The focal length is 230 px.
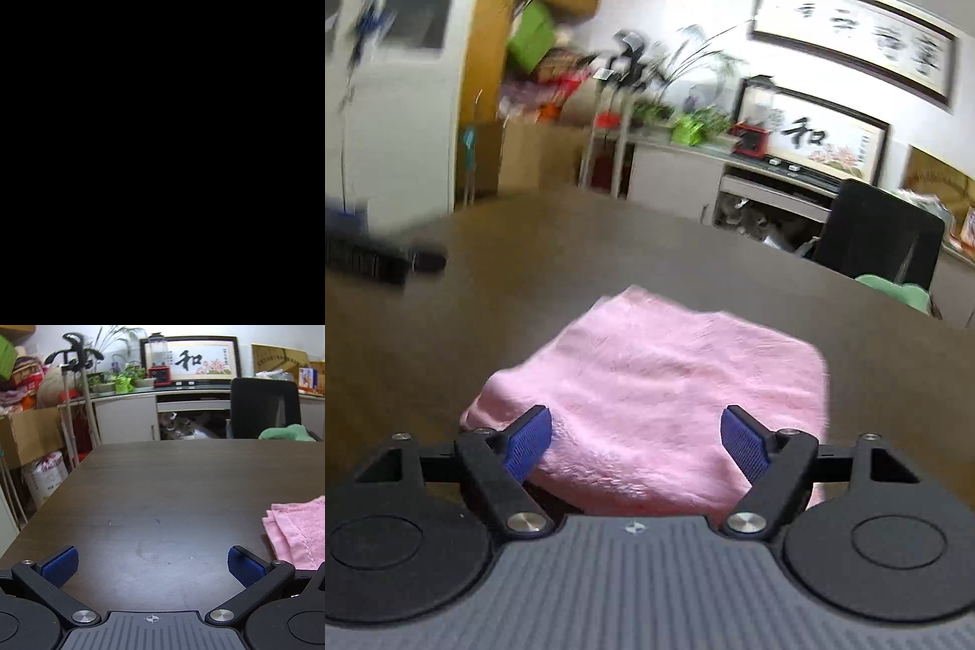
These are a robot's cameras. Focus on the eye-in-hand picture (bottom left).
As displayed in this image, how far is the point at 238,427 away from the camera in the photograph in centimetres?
127.4

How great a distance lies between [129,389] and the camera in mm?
1492

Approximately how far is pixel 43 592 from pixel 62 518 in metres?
0.257

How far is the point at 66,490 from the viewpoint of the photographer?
0.384m

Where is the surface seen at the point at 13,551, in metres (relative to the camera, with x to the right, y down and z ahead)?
(-0.189, 0.081, 0.245)

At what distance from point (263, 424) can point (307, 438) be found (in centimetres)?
30.2

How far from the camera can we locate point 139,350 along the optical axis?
5.849ft

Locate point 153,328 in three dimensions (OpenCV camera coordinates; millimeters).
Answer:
(-65, -1392, 1701)

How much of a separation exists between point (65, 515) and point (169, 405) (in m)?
1.311

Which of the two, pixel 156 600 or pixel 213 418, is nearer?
pixel 156 600

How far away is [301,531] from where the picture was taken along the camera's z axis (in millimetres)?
209

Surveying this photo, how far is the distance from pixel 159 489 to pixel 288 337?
7.346 ft

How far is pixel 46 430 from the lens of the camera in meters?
1.448

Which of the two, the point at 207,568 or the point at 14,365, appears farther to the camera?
the point at 14,365

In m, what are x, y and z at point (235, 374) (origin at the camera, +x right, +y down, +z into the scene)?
(0.641, -0.988, 1.806)

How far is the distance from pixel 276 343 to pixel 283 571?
2.329m

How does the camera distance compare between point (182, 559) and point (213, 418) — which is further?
point (213, 418)

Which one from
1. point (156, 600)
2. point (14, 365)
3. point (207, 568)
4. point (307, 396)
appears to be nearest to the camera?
point (156, 600)

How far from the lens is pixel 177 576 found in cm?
21.0

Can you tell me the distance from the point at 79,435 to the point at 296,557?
5.462 ft

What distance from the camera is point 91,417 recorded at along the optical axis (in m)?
1.304

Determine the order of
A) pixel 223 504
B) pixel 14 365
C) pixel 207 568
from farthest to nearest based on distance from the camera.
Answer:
pixel 14 365
pixel 223 504
pixel 207 568

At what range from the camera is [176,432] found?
1586 millimetres
